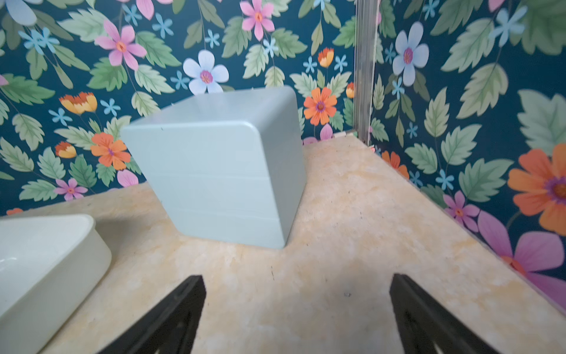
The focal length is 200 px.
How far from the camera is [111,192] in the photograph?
0.45 m

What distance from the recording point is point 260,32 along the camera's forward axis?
394mm

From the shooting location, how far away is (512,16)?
202 millimetres

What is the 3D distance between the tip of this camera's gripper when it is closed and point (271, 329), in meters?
0.13

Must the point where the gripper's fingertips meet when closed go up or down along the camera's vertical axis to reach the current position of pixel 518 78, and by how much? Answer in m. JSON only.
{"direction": "up", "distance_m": 0.143}

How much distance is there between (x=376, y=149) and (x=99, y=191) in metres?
0.68

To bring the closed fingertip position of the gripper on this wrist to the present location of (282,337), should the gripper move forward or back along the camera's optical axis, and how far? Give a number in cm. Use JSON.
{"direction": "forward", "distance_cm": 9.0}

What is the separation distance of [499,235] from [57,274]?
1.673 ft

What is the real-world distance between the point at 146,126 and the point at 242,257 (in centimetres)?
18.1

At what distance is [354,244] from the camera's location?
0.834 feet

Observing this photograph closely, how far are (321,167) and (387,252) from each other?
0.21m

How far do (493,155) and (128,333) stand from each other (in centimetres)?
35.9

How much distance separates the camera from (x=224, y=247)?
0.28 meters

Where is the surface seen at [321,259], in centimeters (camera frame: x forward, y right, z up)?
(24.4, 4.1, -9.8)

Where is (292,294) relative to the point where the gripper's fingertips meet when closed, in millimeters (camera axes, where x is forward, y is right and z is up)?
(120, 4, -72)

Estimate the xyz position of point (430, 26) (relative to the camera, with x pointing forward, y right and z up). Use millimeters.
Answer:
(292, 209, 202)

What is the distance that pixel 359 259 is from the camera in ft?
0.78

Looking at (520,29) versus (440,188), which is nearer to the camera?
(520,29)

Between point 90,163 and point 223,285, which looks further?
point 90,163

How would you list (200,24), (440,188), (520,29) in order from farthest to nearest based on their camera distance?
(200,24) > (440,188) > (520,29)

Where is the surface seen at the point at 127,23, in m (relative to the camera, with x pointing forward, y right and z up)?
(0.355, -0.288, 0.250)

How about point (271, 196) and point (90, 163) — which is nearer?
point (271, 196)

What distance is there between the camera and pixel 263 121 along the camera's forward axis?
191 mm

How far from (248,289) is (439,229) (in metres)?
0.25

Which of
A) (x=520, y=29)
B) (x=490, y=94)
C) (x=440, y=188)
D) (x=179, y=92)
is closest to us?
(x=520, y=29)

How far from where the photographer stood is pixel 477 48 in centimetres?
23.9

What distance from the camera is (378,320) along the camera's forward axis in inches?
7.32
